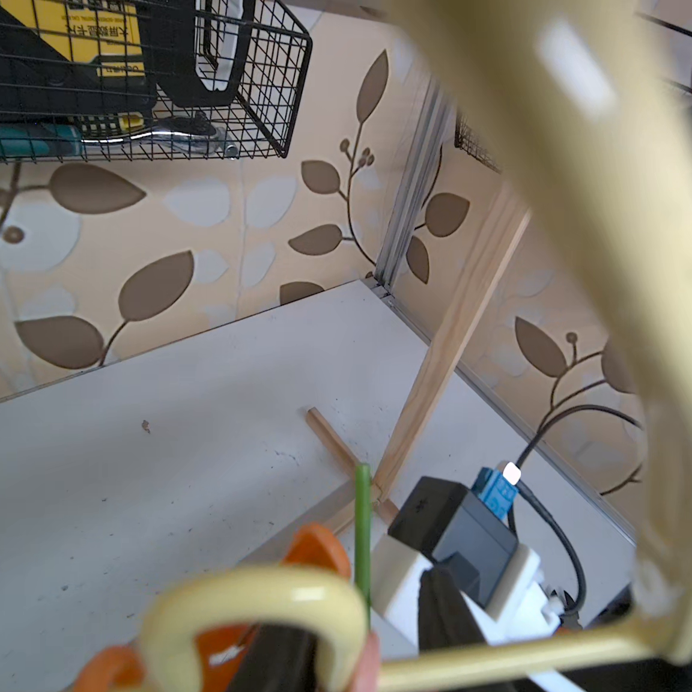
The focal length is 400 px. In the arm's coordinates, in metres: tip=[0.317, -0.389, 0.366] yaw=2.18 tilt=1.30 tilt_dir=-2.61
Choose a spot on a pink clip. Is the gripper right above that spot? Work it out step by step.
Pink clip: at (352, 680)
Spot straight below the gripper: below the image
Error right in the image ~ -0.008 m
Error up in the image ~ -0.020 m (measured in the arm's xy plane; from this camera angle, the point appears above the landing spot)
Image right, in the arm's axes = (cos(yaw), sin(yaw)) = (cos(2.18), sin(2.18)) = (-0.572, 0.820)
Image up, in the arm's axes = (-sin(yaw), cos(yaw)) = (-0.820, -0.572)
Move = error right * image right + error up * image up = -0.008 * (-0.572, 0.820) + (-0.020) * (-0.820, -0.572) = (0.021, 0.005) m
New position = tip + move = (0.317, -0.389) + (0.021, 0.005) = (0.338, -0.384) m
Distance to move = sqrt(0.021**2 + 0.005**2) = 0.022 m
Lined up (within 0.02 m)? 0.022 >= 0.02, so no
